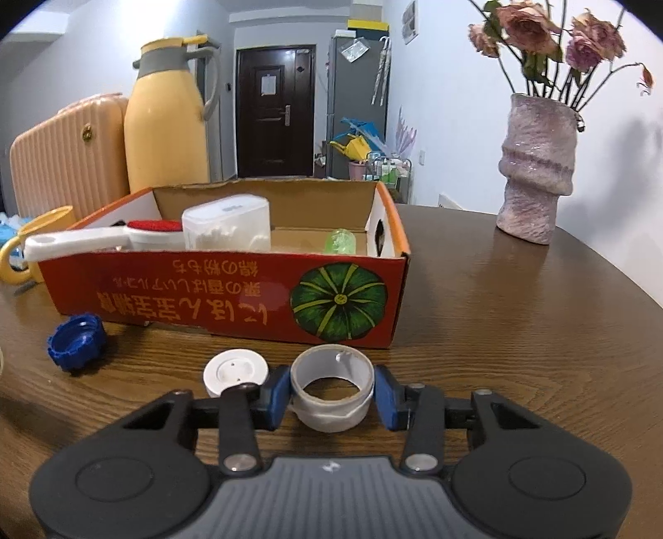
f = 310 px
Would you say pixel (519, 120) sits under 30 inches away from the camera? Yes
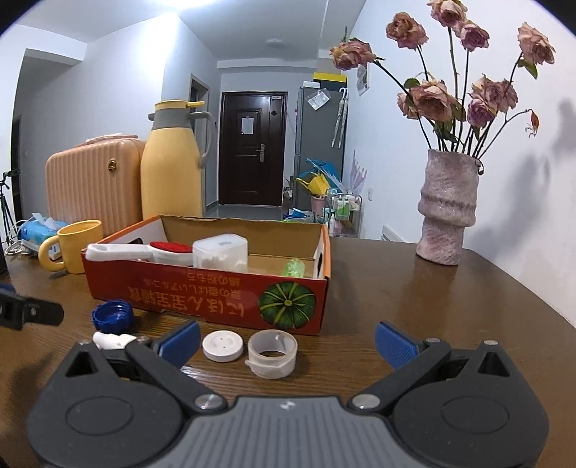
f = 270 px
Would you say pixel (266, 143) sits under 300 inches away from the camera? Yes
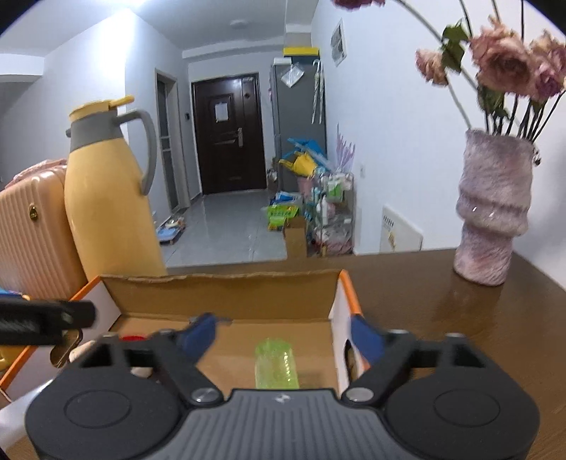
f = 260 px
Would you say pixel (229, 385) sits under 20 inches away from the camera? Yes
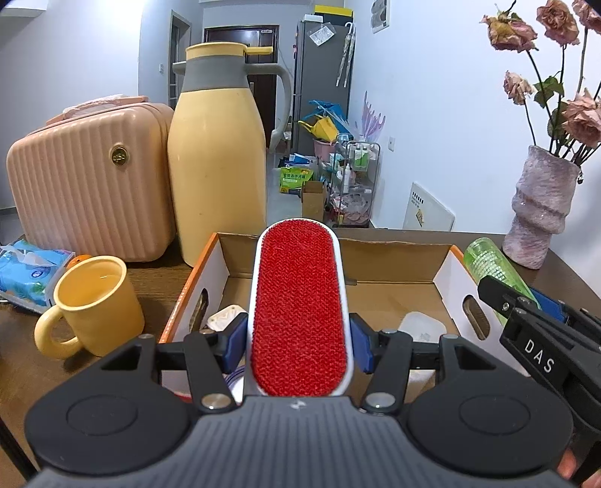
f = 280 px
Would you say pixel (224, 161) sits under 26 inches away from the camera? Yes
